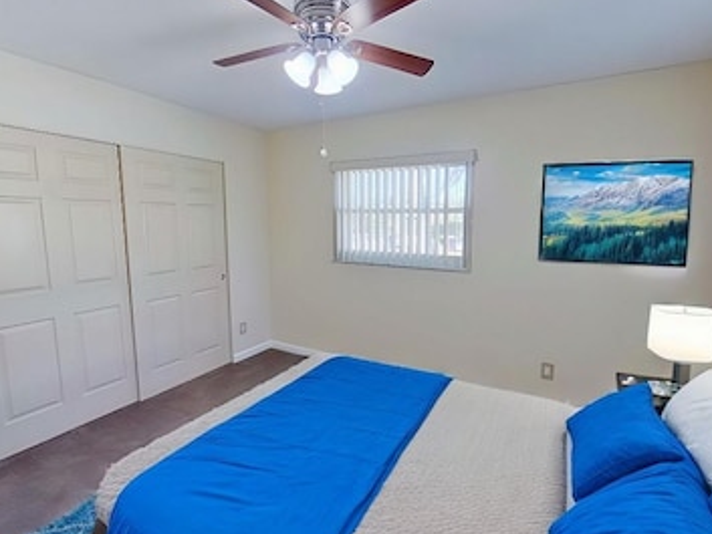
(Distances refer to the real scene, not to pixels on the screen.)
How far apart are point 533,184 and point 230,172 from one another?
261 centimetres

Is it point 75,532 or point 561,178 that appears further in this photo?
point 561,178

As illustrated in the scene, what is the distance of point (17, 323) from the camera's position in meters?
2.47

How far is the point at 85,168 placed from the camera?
2.72 metres

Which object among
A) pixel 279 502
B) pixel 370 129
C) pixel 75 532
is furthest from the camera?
pixel 370 129

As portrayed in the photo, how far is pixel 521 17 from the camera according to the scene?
73.8 inches

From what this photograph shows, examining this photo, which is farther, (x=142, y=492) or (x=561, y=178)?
(x=561, y=178)

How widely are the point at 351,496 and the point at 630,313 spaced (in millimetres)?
2385

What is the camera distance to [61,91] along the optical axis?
2.52 m

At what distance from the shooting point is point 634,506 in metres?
1.06

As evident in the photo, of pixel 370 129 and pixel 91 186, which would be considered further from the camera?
pixel 370 129

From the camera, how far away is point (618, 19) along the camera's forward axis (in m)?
1.90

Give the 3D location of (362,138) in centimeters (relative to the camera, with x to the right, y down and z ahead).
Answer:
(5, -115, 358)

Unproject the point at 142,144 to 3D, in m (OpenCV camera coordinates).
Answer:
(-1.61, -0.93, 3.02)

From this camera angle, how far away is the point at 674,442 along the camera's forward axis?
134 cm

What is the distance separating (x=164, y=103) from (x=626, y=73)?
3.26 m

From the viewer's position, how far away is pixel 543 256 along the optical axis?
116 inches

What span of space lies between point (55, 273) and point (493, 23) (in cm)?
295

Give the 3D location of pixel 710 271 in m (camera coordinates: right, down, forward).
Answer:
(2.17, 0.02, 2.52)

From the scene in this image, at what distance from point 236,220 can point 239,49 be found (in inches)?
76.4

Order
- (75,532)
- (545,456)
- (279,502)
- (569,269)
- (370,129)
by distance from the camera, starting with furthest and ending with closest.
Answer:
1. (370,129)
2. (569,269)
3. (75,532)
4. (545,456)
5. (279,502)

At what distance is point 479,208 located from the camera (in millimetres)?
3163

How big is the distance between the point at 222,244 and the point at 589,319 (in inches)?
121
